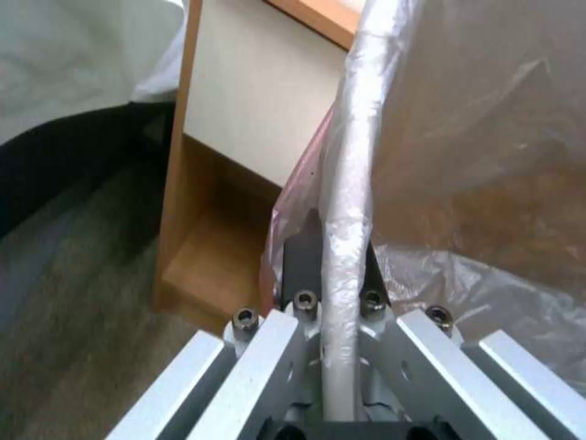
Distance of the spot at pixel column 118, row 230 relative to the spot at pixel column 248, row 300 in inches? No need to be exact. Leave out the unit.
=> 12
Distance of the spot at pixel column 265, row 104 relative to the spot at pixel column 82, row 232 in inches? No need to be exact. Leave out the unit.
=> 18
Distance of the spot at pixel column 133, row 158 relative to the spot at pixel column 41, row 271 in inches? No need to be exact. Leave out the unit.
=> 13
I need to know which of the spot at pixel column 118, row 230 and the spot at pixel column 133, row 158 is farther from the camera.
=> spot at pixel column 133, row 158
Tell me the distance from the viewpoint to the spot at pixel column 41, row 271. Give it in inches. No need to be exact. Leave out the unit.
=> 20
